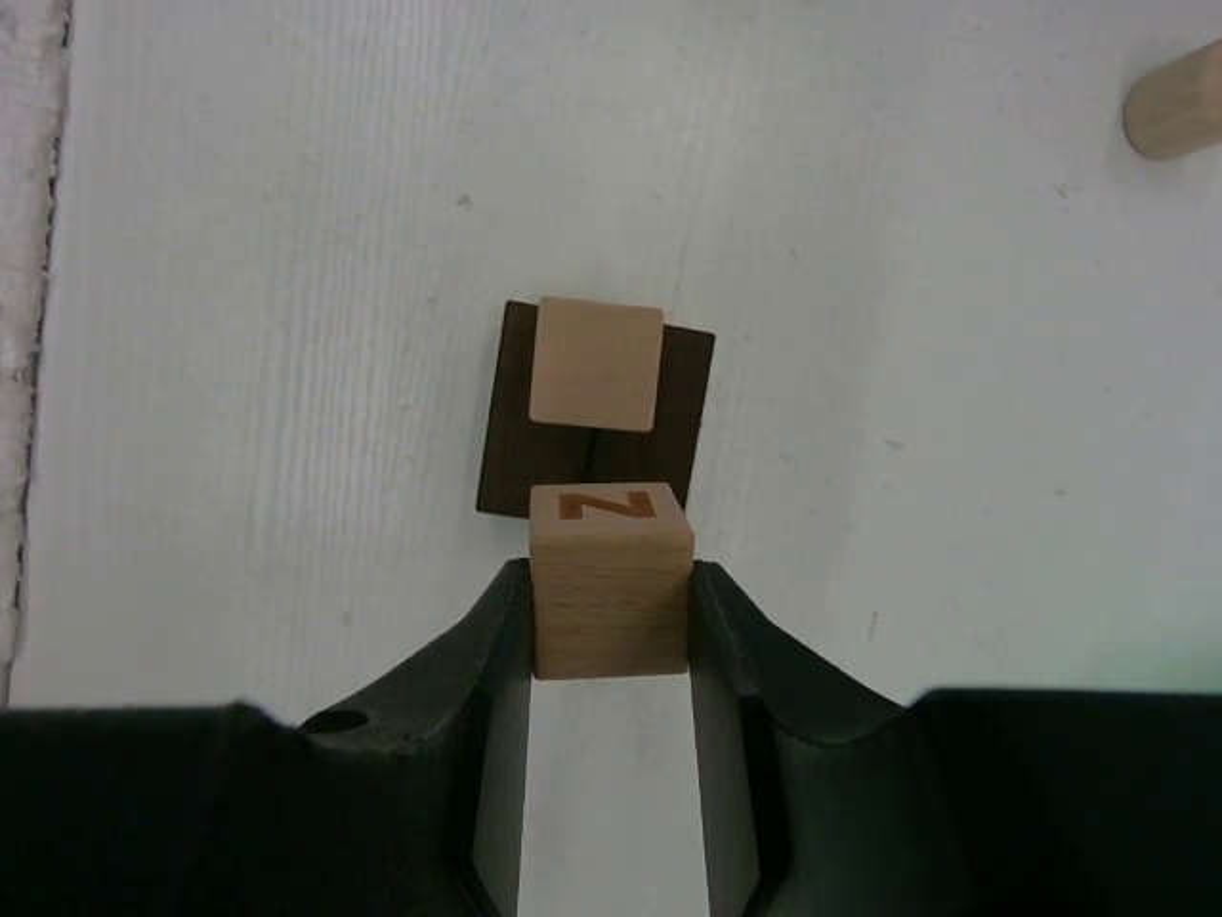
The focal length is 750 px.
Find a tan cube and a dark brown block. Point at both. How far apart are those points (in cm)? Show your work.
Tan cube: pixel (613, 545), depth ≈ 13.3 cm
Dark brown block: pixel (527, 453), depth ≈ 20.8 cm
Offset across the image ≈ 3.1 cm
Depth offset = 20.8 - 13.3 = 7.5 cm
Straight-line distance = √(offset across the image² + depth offset²) = √(3.1² + 7.5²) = 8.1 cm
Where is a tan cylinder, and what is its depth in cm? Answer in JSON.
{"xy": [1173, 106], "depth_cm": 23.0}
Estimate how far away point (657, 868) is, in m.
0.26
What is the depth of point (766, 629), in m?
0.10
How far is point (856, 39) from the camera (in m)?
0.23
